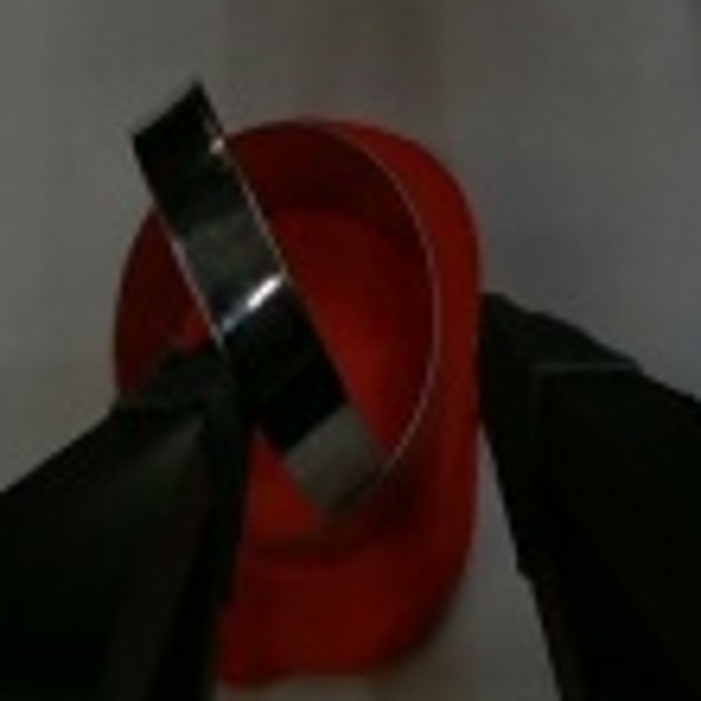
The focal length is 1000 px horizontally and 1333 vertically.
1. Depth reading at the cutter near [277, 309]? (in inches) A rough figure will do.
6 inches.
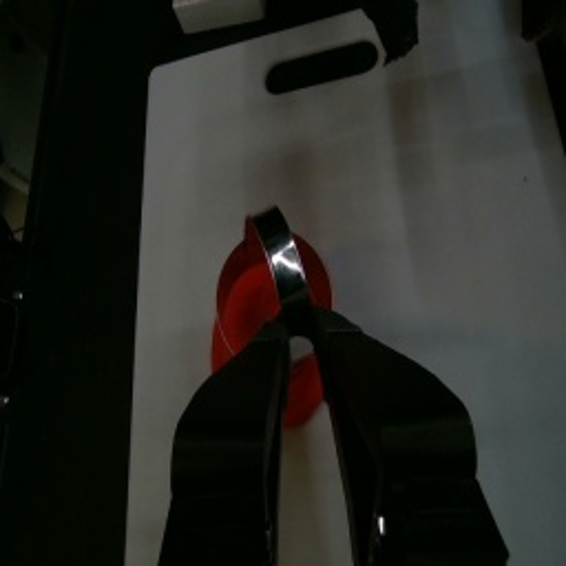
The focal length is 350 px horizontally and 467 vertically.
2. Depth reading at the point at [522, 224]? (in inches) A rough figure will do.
8 inches.
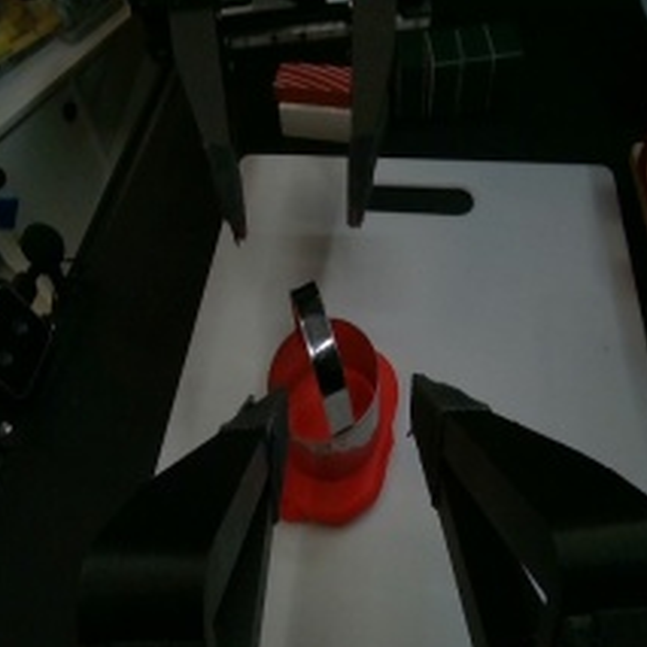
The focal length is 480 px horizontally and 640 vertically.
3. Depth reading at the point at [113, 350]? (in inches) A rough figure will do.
12 inches.
